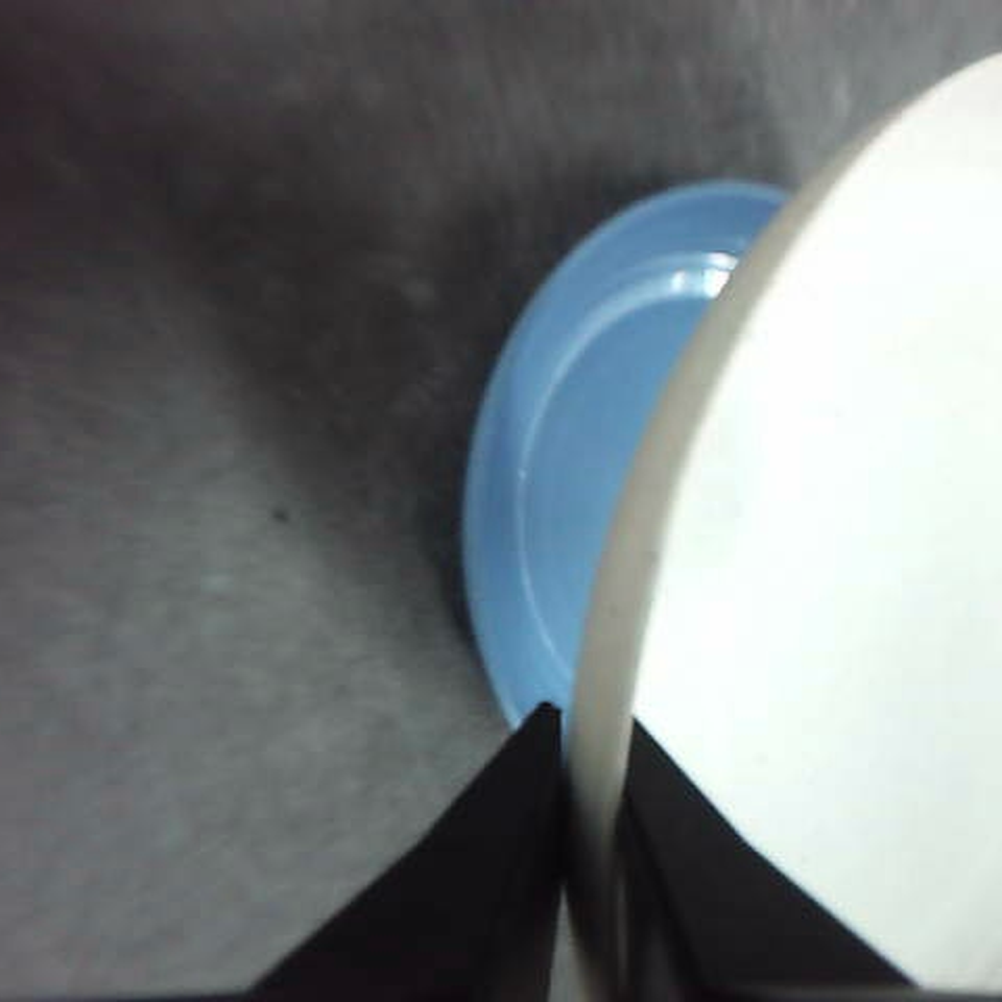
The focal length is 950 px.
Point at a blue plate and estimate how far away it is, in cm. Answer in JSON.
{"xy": [556, 458], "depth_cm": 27.2}
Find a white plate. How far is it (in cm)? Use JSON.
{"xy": [944, 564], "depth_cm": 19.3}
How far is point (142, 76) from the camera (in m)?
0.217
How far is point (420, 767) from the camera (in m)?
0.261
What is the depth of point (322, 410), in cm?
24.1
